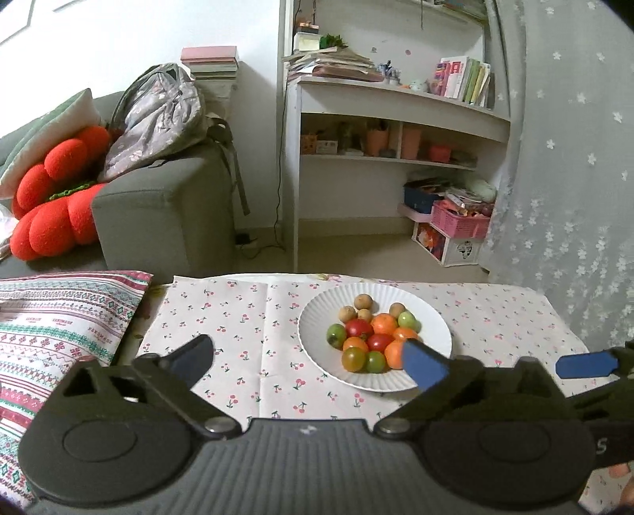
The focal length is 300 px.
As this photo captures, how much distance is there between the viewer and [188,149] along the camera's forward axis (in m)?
0.694

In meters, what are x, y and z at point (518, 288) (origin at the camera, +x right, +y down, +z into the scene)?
(0.470, 0.041, 0.537)

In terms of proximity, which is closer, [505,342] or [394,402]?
[394,402]

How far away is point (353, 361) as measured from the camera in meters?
0.328

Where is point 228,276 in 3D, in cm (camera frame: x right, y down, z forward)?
(-15.0, 1.1, 54.4)

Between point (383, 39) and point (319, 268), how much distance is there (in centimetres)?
115.4

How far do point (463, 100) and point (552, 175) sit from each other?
1.928 feet

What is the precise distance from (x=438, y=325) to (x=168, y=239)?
1.528ft

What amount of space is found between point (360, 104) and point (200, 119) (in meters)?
0.510

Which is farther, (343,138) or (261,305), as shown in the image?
(343,138)

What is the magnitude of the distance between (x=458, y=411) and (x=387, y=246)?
1447mm

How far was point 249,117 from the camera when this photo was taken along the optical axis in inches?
44.06

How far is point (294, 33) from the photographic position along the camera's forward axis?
0.909 m

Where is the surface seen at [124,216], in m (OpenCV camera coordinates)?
(-0.324, -0.096, 0.444)

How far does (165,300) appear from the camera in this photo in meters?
0.474

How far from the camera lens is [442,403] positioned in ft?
0.215

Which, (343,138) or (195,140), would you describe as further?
(343,138)

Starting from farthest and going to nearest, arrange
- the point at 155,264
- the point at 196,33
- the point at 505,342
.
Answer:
1. the point at 196,33
2. the point at 155,264
3. the point at 505,342

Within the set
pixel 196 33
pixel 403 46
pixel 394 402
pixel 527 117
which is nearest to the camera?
pixel 394 402

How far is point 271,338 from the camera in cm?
41.6

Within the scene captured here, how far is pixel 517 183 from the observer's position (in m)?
0.907

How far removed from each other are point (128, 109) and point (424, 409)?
1.057 meters

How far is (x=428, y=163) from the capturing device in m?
1.216
